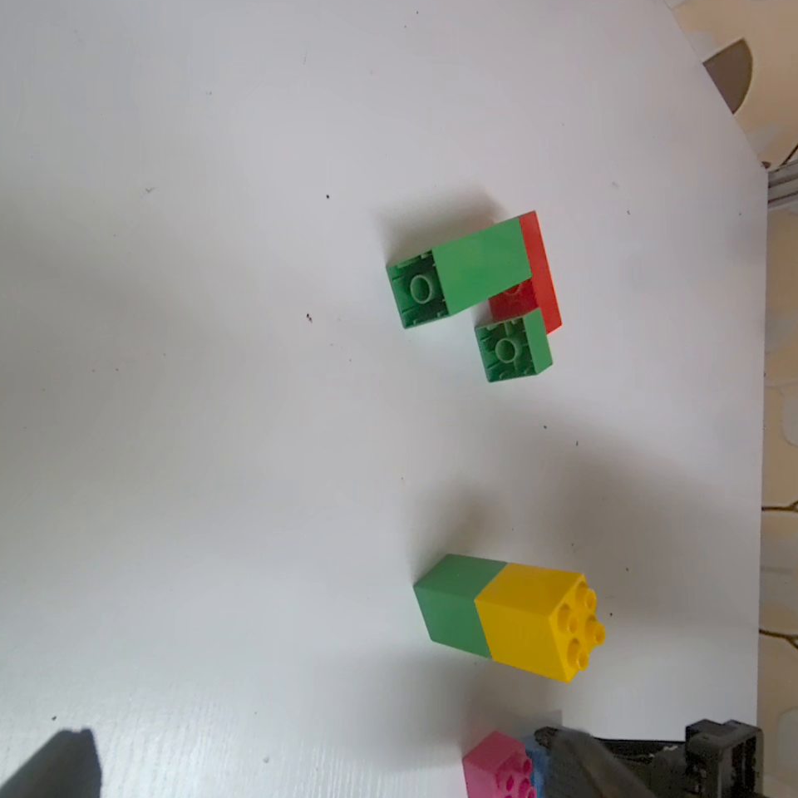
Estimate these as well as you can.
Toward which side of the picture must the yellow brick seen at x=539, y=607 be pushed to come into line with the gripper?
Left
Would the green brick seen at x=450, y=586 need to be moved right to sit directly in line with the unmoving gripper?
No
